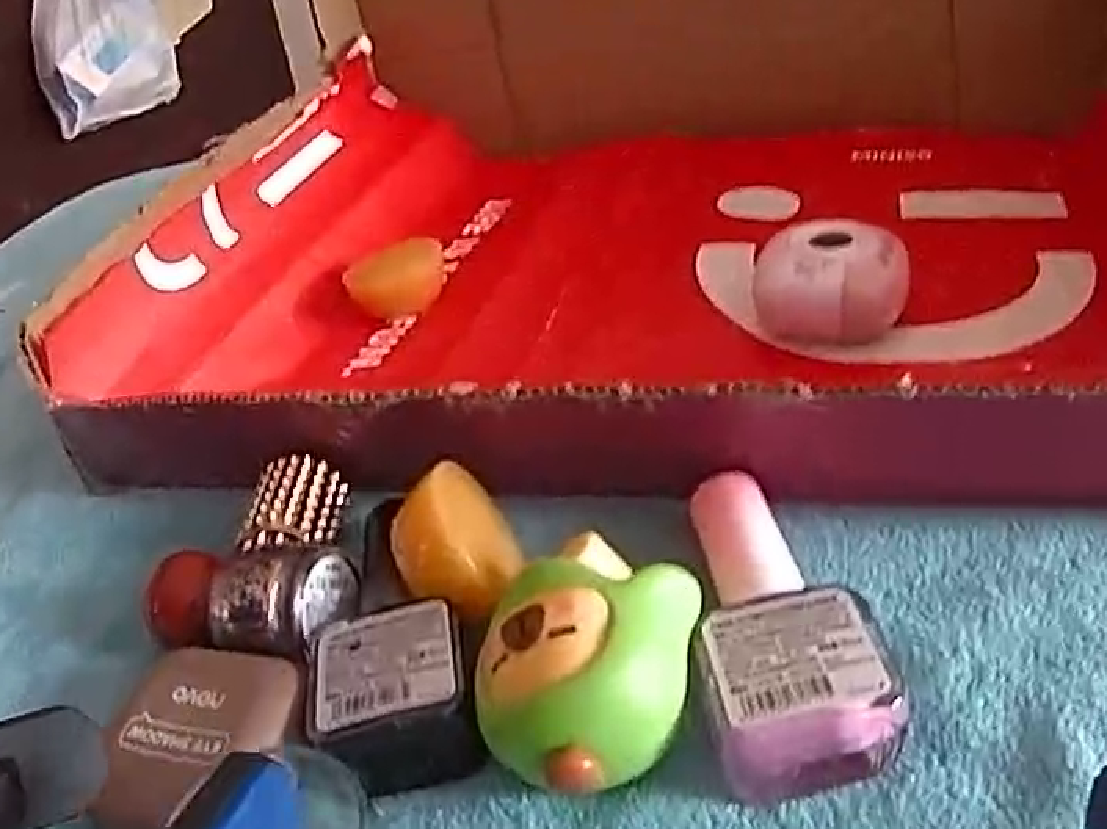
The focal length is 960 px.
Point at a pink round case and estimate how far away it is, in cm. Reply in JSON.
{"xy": [828, 279], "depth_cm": 26.5}
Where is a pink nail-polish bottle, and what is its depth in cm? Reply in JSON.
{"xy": [789, 654], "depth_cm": 17.0}
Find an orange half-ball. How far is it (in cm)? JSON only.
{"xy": [397, 273], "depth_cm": 32.4}
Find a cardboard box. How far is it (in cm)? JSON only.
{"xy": [654, 442], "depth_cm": 21.6}
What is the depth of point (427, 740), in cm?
17.2
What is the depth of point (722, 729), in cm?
16.1
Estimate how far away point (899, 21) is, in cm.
37.8
